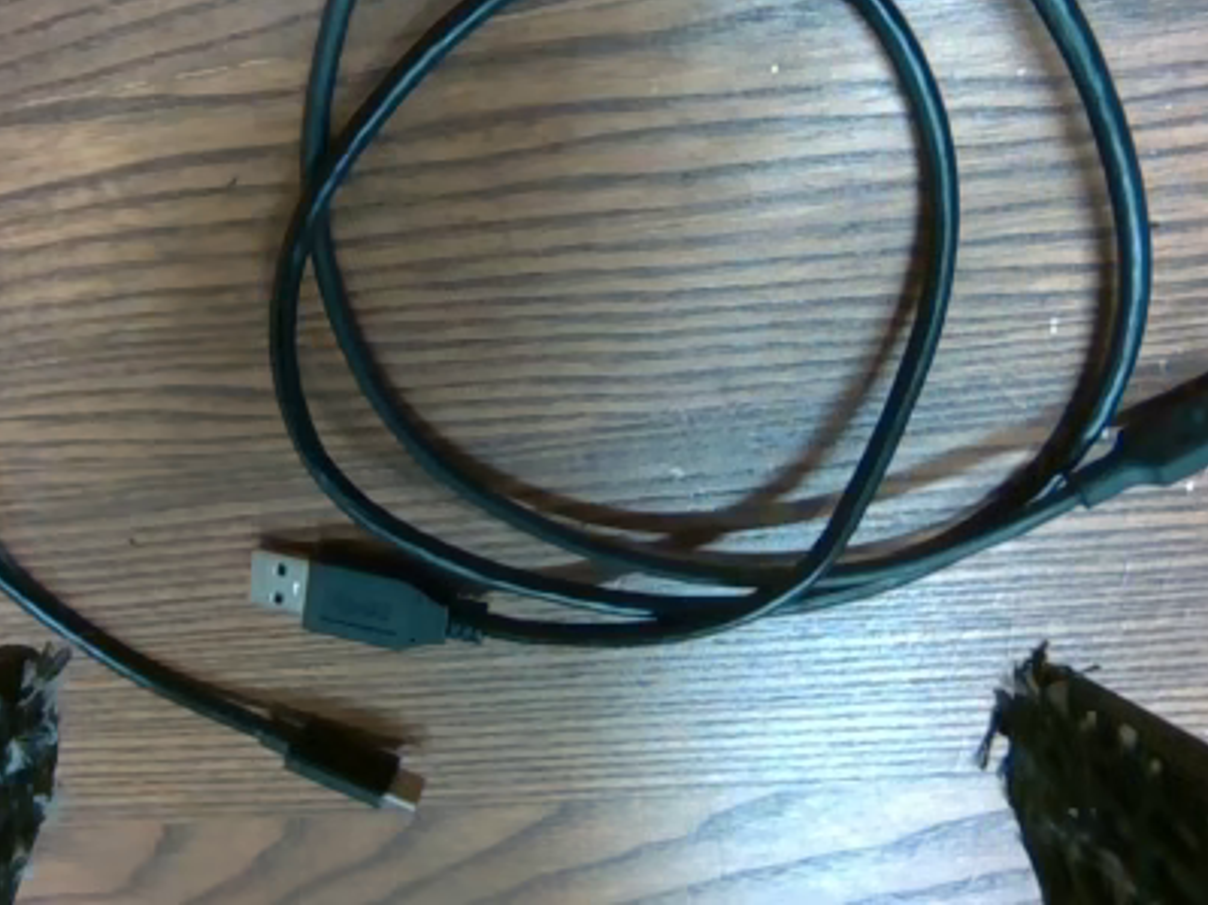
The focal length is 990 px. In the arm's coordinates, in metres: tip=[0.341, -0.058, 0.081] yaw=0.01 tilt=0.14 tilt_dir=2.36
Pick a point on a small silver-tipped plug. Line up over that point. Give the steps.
Small silver-tipped plug: at (364, 779)
Spot straight below the gripper: (592, 380)
Offset right in the image ≈ -0.046 m
Offset up in the image ≈ -0.092 m
Image right, in the arm's axes = (cos(yaw), sin(yaw)) = (cos(0.01), sin(0.01)) = (1.000, 0.010)
Image up, in the arm's axes = (-sin(yaw), cos(yaw)) = (-0.010, 1.000)
Move = offset right × image right + offset up × image up = -0.046 × (1.000, 0.010) + (-0.092) × (-0.010, 1.000) = (-0.045, -0.092) m
Target = tip + move = (0.341, -0.058) + (-0.045, -0.092) = (0.296, -0.150) m
Distance to move = √((-0.045)² + (-0.092)²) = 0.102 m
Already lined up (within 0.02 m)? 0.102 ≥ 0.02, so no
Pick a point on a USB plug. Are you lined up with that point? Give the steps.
USB plug: at (331, 594)
Spot straight below the gripper: (592, 380)
Offset right in the image ≈ -0.050 m
Offset up in the image ≈ -0.046 m
Image right, in the arm's axes = (cos(yaw), sin(yaw)) = (cos(0.01), sin(0.01)) = (1.000, 0.010)
Image up, in the arm's axes = (-sin(yaw), cos(yaw)) = (-0.010, 1.000)
Move = offset right × image right + offset up × image up = -0.050 × (1.000, 0.010) + (-0.046) × (-0.010, 1.000) = (-0.050, -0.046) m
Target = tip + move = (0.341, -0.058) + (-0.050, -0.046) = (0.291, -0.104) m
Distance to move = √((-0.050)² + (-0.046)²) = 0.068 m
Lined up (within 0.02 m)? 0.068 ≥ 0.02, so no
